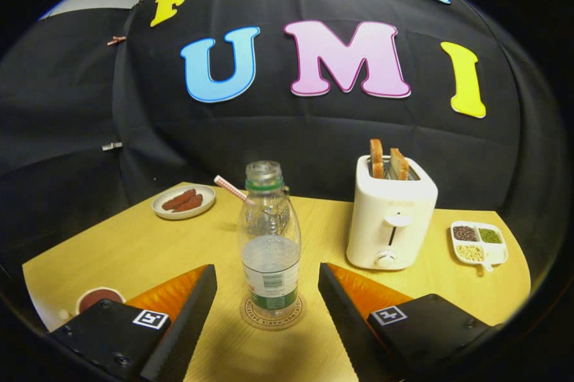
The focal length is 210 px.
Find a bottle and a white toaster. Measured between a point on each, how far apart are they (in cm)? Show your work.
Bottle: pixel (269, 235), depth ≈ 15.7 cm
White toaster: pixel (394, 203), depth ≈ 23.3 cm
Difference in the image plane ≈ 16.0 cm
Depth difference = 23.3 − 15.7 = 7.6 cm
Distance = √(difference in the image plane² + depth difference²) = √(16.0² + 7.6²) = 17.7 cm
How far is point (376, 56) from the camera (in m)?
0.409
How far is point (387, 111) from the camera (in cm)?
46.8
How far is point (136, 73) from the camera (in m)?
0.755
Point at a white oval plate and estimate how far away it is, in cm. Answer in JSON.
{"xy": [209, 195], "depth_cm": 61.2}
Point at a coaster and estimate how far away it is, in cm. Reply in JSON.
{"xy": [257, 320], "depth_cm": 20.6}
